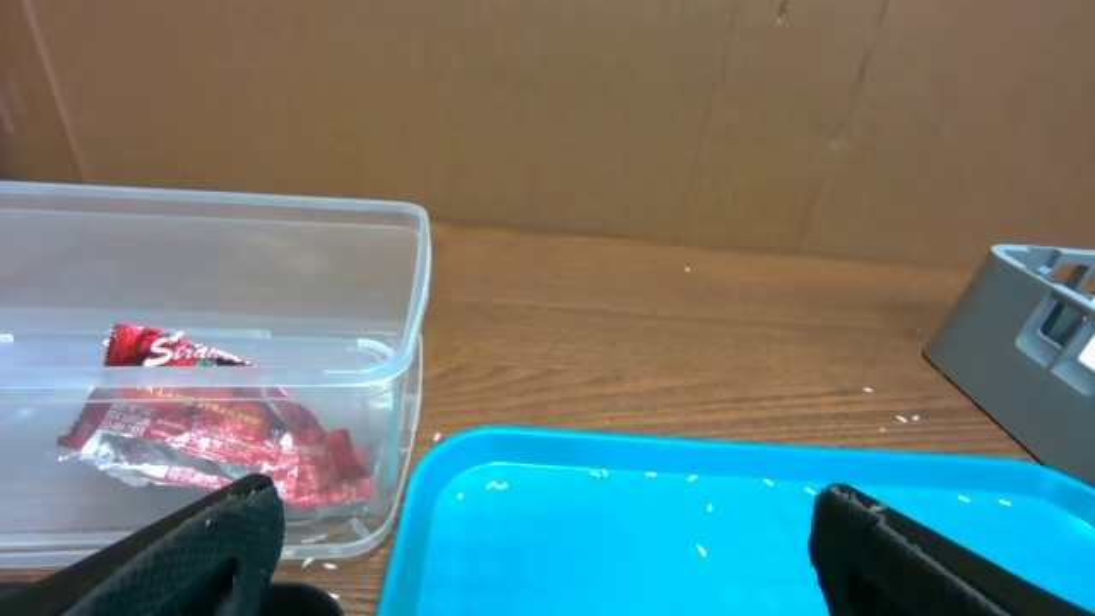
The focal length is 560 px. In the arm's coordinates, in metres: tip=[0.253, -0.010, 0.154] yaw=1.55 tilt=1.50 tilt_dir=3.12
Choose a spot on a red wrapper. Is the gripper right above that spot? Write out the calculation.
Red wrapper: at (195, 437)
Where the gripper would land: below the image
Offset right in the image ≈ -0.130 m
Offset up in the image ≈ 0.097 m
Image right, in the arm's axes = (cos(yaw), sin(yaw)) = (cos(1.55), sin(1.55)) = (0.021, 1.000)
Image up, in the arm's axes = (-sin(yaw), cos(yaw)) = (-1.000, 0.021)
Move = offset right × image right + offset up × image up = -0.130 × (0.021, 1.000) + 0.097 × (-1.000, 0.021) = (-0.100, -0.128) m
New position = tip + move = (0.253, -0.010) + (-0.100, -0.128) = (0.153, -0.138) m
Distance to move = √((-0.100)² + (-0.128)²) = 0.162 m
Lined up (within 0.02 m)? 0.162 ≥ 0.02, so no
